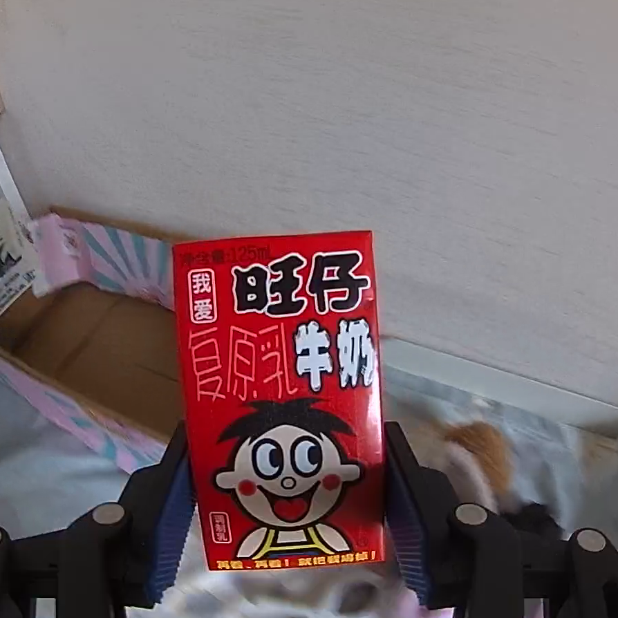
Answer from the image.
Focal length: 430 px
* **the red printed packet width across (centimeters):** 4.7
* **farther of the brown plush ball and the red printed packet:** brown plush ball
